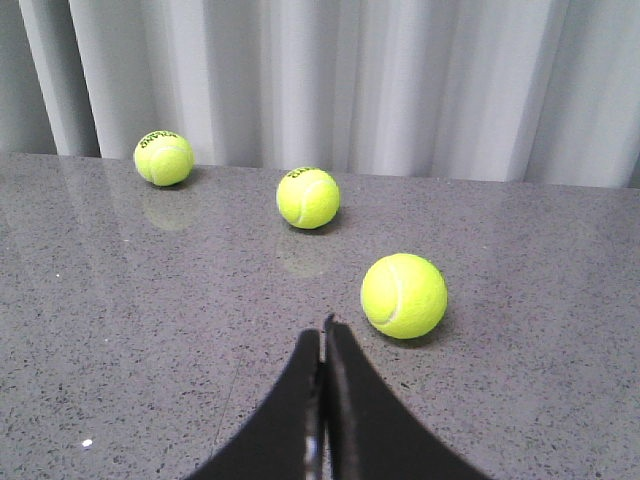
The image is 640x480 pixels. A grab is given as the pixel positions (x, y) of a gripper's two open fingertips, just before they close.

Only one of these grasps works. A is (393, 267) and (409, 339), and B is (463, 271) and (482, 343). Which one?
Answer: A

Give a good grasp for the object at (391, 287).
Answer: [[348, 299], [460, 298]]

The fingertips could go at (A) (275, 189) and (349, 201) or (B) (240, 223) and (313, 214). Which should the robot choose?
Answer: A

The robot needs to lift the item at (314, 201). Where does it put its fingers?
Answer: [[270, 204], [344, 194]]

